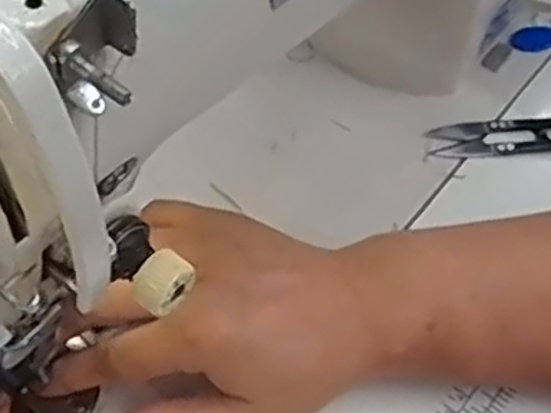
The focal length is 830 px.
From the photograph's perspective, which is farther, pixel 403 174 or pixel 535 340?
pixel 403 174

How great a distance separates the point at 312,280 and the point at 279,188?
0.10 meters

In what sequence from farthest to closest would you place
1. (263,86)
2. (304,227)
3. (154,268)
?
1. (263,86)
2. (304,227)
3. (154,268)

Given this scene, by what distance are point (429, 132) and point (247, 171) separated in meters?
0.11

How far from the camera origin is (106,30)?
21.3 cm

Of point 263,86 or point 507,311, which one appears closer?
point 507,311

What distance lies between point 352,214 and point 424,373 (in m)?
0.10

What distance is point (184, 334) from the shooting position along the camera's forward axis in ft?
1.08

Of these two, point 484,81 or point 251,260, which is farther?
point 484,81

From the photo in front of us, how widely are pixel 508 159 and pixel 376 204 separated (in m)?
0.08

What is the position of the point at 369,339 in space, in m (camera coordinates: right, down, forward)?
(0.039, 0.055, 0.342)

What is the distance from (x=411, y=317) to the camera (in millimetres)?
345

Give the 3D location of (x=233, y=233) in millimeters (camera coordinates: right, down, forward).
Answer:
(-19, 12, 367)

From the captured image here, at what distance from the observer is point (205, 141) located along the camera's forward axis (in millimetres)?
449

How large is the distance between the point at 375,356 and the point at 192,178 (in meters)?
0.15

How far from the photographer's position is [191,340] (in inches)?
13.01

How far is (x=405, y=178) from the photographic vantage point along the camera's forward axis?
44.8cm

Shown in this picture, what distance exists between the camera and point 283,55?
0.49 meters

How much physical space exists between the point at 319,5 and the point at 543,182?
16.0cm

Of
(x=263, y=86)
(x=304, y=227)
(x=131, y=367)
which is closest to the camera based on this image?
(x=131, y=367)

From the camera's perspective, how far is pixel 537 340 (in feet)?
1.15

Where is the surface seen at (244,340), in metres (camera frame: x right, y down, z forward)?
(-0.012, 0.054, 0.333)

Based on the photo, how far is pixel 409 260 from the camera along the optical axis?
358mm
